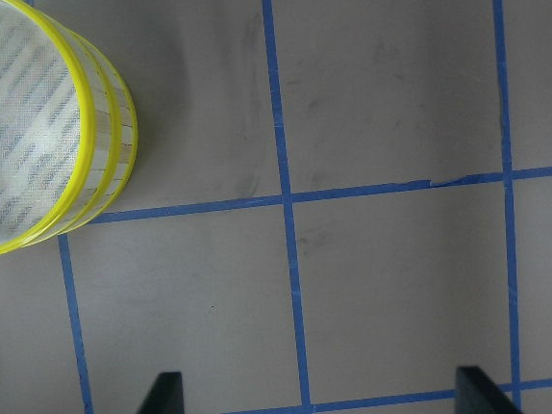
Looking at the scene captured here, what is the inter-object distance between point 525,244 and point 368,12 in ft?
0.971

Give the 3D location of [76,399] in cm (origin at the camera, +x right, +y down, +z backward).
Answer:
(-22.2, 21.4, -49.6)

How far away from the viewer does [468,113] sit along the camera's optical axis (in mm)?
459

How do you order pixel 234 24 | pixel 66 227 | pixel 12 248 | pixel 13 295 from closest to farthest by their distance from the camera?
pixel 12 248 → pixel 66 227 → pixel 234 24 → pixel 13 295

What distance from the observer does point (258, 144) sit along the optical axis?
1.526 ft

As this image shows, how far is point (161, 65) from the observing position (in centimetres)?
45.8

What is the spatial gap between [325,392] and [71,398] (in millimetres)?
283

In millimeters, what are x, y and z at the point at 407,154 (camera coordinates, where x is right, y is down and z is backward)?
(138, -55, -464)

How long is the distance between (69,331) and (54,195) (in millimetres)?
181

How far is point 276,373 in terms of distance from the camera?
0.490m

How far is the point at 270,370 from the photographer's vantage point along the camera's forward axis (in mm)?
490

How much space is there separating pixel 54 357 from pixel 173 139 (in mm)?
274

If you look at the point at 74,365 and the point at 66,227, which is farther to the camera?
the point at 74,365

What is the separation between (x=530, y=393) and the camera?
489 mm

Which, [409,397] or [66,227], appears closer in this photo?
[66,227]

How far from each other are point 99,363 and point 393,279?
335 mm

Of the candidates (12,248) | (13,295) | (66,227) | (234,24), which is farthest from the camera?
(13,295)

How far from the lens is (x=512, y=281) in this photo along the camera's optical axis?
47.7cm

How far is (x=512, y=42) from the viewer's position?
452 mm

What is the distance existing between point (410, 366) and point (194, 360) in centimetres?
23.8

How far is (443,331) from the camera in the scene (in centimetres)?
48.3

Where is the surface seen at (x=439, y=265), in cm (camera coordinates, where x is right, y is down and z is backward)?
(17.7, 6.3, -47.6)
